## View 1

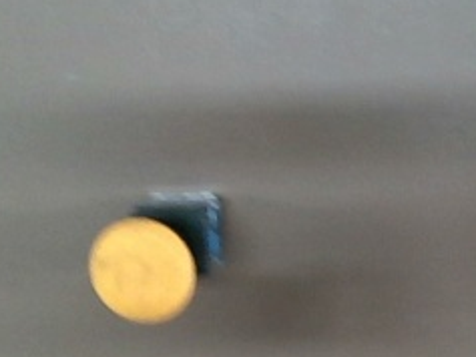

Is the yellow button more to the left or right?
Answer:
left
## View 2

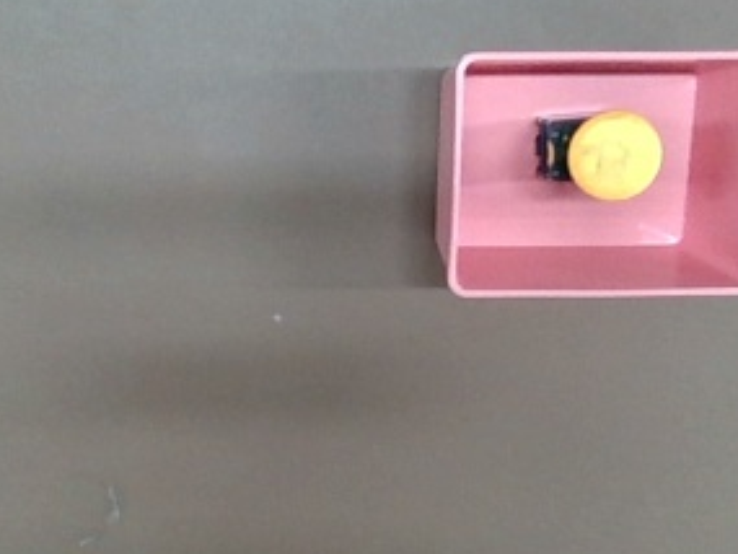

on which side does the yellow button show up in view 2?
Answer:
right
